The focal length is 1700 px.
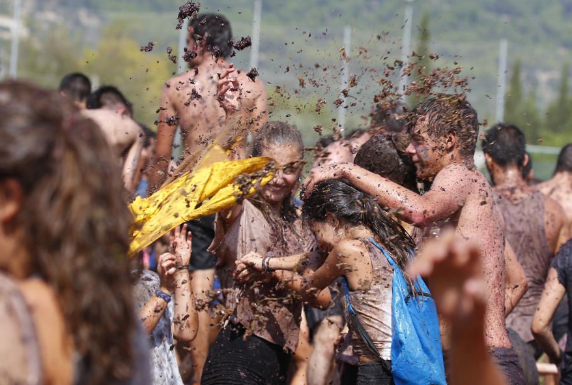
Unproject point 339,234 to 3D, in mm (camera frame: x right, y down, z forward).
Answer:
(266, 211, 8531)

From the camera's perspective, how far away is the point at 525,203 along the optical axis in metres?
14.9

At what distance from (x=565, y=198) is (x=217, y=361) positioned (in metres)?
8.11

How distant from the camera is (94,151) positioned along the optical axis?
392 centimetres

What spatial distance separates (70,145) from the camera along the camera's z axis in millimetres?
3845

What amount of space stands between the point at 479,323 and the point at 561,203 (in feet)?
41.8

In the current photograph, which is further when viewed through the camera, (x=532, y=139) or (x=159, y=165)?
(x=532, y=139)

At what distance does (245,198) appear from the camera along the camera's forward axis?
28.0ft

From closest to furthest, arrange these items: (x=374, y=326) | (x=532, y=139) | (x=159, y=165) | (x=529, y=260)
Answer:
(x=374, y=326), (x=159, y=165), (x=529, y=260), (x=532, y=139)

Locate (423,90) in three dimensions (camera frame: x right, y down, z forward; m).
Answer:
(0.71, -0.53, 8.81)

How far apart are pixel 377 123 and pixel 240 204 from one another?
108 centimetres

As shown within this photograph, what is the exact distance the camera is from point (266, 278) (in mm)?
9075

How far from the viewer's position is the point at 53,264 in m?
3.78

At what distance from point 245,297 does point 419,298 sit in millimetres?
1364

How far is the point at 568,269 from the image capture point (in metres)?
11.0

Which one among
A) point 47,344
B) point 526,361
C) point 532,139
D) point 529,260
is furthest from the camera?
point 532,139

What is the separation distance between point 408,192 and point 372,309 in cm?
59

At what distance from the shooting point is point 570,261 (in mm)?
10995

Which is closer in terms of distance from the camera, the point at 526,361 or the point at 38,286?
the point at 38,286

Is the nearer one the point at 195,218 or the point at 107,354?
the point at 107,354

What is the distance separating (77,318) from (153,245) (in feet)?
34.9

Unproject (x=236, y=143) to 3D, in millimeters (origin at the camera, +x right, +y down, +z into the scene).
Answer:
(-262, -258, 9056)

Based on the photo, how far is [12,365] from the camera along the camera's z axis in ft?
11.7
